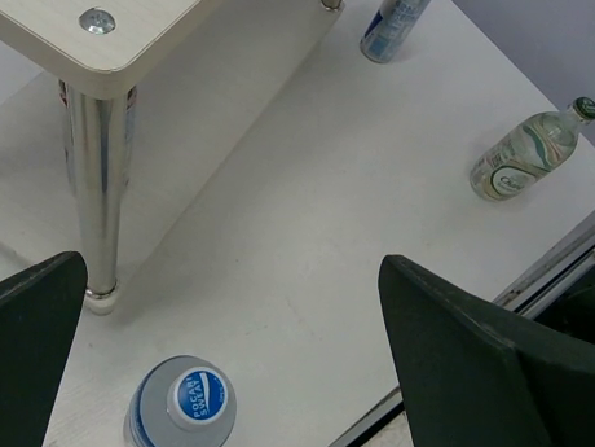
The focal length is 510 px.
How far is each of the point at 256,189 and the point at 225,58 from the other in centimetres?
14.8

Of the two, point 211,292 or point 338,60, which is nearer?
point 211,292

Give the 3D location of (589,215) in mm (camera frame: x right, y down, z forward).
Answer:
(393, -11, 718)

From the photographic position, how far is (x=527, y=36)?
0.823 meters

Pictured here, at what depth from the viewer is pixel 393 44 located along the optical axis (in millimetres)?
690

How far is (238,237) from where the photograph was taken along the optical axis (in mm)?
533

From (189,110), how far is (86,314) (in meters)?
0.220

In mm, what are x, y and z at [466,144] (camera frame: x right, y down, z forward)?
(227, -107, 702)

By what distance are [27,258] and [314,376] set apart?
11.13 inches

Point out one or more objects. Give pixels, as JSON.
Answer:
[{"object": "small clear bottle", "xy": [524, 153]}]

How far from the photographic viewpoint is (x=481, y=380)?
0.089 meters

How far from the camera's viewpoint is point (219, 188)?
0.550 m

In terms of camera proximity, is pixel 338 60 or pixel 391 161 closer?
pixel 391 161

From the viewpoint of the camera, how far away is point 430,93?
0.724 m

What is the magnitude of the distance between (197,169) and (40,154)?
14.1 cm

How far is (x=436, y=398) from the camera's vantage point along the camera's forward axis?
0.360 ft

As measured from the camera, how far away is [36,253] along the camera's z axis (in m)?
0.394

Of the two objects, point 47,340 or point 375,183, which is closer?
point 47,340
